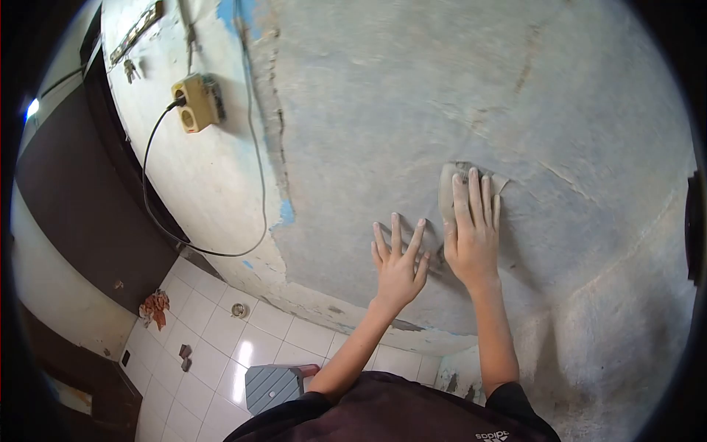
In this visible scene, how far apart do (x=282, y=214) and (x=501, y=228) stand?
0.469m

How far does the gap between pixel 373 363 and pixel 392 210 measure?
1236 mm

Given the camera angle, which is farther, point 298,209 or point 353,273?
point 353,273

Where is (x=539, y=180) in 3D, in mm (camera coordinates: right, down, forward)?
(273, -72, 255)

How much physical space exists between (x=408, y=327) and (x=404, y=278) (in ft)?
2.018

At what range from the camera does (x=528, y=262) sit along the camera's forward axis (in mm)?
390

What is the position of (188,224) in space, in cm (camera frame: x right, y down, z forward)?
(-79.8, -2.0, 85.5)

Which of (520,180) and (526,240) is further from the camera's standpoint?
(526,240)

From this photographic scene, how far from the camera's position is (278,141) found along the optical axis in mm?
359

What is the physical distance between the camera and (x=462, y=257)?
304mm

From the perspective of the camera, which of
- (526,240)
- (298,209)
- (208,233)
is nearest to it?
(526,240)

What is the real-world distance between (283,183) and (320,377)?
38.2 centimetres

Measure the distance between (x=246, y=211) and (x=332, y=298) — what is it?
49.8cm

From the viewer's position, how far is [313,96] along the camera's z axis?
0.914 feet

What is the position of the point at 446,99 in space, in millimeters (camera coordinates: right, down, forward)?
(108, -157, 229)

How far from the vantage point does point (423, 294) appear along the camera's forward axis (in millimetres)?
655

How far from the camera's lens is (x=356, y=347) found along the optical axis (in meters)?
0.364

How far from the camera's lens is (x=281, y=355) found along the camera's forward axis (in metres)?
1.251

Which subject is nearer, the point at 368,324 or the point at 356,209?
the point at 368,324

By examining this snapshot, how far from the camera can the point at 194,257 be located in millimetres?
1555

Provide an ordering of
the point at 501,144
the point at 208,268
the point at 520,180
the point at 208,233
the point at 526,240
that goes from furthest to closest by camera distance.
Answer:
the point at 208,268
the point at 208,233
the point at 526,240
the point at 520,180
the point at 501,144

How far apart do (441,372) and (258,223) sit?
1.337m

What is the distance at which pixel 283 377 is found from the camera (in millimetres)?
792
